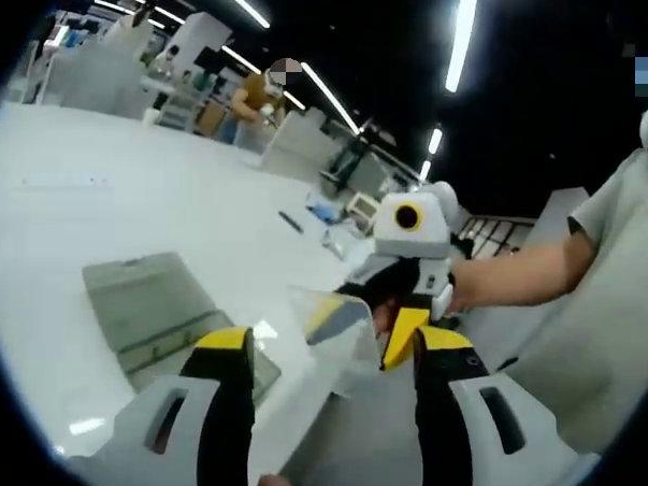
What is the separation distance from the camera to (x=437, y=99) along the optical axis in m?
2.72

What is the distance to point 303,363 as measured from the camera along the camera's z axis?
13.11 inches

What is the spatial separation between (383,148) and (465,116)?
2504 millimetres

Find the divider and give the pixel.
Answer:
[336, 323]

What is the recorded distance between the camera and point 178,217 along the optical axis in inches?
16.73

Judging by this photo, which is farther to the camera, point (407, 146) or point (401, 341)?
point (407, 146)

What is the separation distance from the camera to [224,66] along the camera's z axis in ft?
9.93

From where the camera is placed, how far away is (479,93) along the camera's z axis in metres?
1.94

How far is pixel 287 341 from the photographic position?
356 mm

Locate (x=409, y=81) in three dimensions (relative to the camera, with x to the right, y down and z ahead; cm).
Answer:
(135.0, -255.0, 276.0)

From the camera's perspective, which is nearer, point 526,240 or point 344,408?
point 344,408

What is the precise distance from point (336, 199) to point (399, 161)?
403.1 centimetres

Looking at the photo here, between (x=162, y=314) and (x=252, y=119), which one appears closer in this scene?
(x=162, y=314)

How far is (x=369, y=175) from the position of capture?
5.09 m

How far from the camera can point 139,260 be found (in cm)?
23.7

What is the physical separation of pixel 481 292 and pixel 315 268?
45.6 cm

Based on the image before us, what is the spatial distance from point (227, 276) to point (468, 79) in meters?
3.26

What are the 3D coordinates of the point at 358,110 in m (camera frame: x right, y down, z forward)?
(0.789, -3.096, 4.658)
